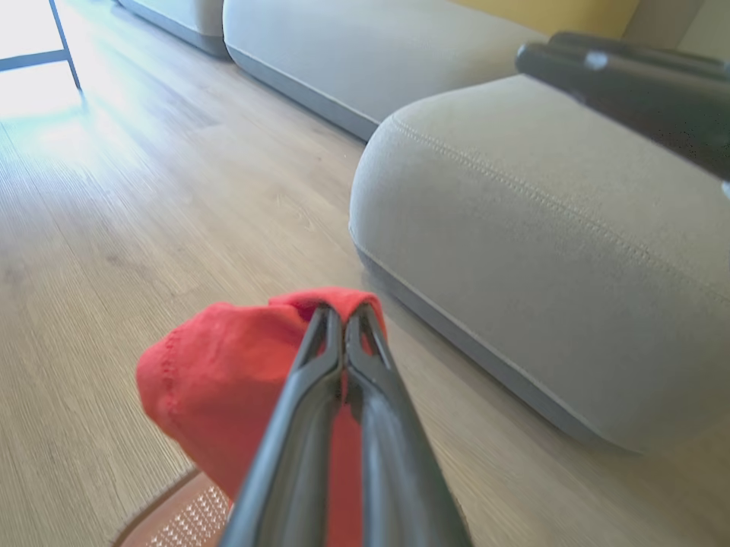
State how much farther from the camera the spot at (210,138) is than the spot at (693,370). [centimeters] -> 70.4 centimeters.
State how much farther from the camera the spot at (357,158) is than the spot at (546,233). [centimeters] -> 68.2 centimeters.
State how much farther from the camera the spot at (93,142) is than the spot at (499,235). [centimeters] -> 52.0 centimeters.
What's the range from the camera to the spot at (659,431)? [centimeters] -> 42.8 centimeters.
